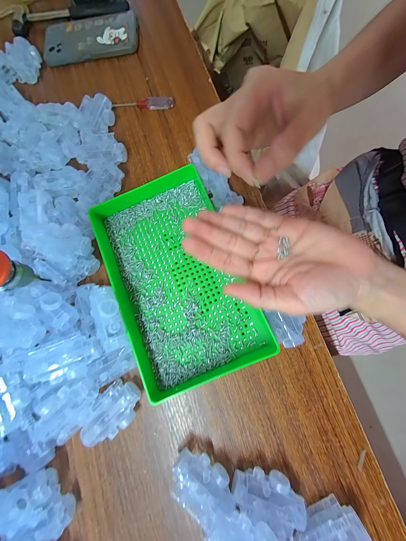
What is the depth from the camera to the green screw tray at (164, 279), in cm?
24.6
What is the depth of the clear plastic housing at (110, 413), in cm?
23.9
